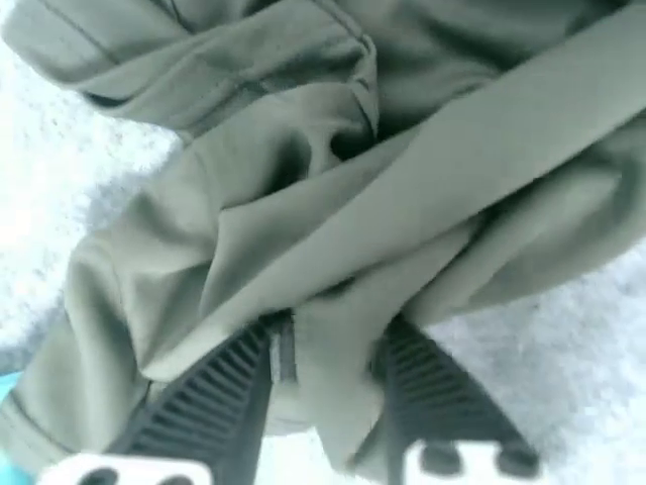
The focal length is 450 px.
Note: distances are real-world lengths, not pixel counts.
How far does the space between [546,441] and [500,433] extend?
6.21 inches

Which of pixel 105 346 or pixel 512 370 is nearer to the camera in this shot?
pixel 105 346

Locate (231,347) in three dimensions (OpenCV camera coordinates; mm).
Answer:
(-22, 26, 114)

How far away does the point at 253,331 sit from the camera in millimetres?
122

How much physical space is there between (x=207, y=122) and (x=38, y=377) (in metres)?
0.111

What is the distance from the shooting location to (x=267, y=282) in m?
0.132

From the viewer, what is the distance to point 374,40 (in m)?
0.142

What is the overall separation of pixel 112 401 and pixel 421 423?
123 mm

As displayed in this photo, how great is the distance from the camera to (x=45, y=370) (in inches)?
6.59

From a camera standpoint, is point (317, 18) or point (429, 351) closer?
point (429, 351)

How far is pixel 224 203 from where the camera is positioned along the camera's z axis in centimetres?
15.0

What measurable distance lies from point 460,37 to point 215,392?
0.124 metres

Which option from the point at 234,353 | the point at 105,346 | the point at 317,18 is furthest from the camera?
the point at 105,346

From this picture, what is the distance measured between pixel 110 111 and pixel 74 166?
2.9 centimetres

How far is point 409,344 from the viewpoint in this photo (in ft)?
0.387

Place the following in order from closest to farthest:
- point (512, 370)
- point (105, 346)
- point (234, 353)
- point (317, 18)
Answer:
point (234, 353) < point (317, 18) < point (105, 346) < point (512, 370)

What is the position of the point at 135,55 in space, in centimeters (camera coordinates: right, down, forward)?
(-5.8, -5.9, 14.3)

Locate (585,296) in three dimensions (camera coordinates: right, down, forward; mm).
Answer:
(106, 21, 184)

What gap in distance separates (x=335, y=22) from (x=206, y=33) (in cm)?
3.9

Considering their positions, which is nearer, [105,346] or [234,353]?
[234,353]

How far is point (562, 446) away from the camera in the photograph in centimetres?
21.3

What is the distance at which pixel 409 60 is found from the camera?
144 millimetres

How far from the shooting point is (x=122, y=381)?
0.535 ft
